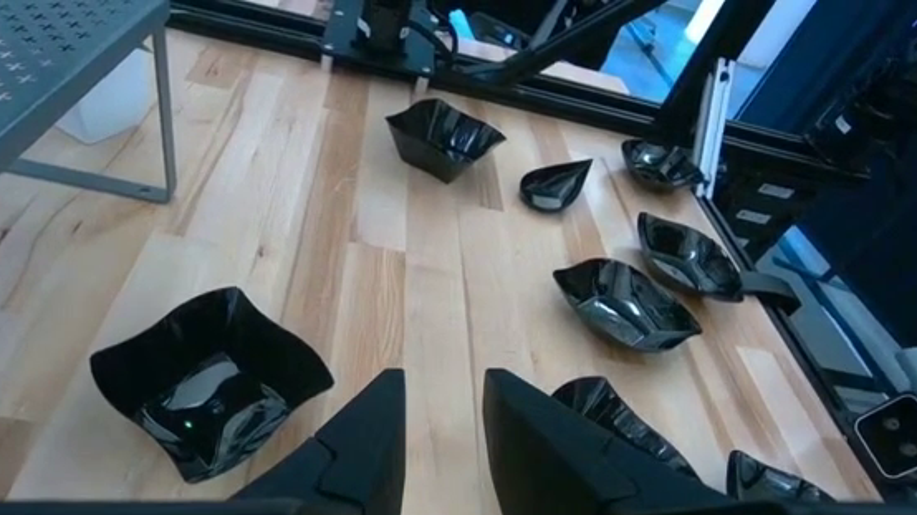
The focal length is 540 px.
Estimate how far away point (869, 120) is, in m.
0.625
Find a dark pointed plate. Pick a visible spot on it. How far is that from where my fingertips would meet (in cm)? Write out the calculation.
Where the fingertips would meet: pixel (448, 397), depth: about 11.0 cm
Dark pointed plate: pixel (209, 378), depth: about 28.4 cm
Ahead = object depth - fingertip depth = 28.4 - 11.0 = 17.4 cm
Right of the fingertips: about -11.1 cm
Down from the fingertips: about 2.1 cm
Distance = sqrt(ahead^2 + right^2 + down^2) = sqrt(17.4^2 + (-11.1)^2 + 2.1^2) = 20.7 cm
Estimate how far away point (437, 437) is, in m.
0.296
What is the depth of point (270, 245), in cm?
37.0
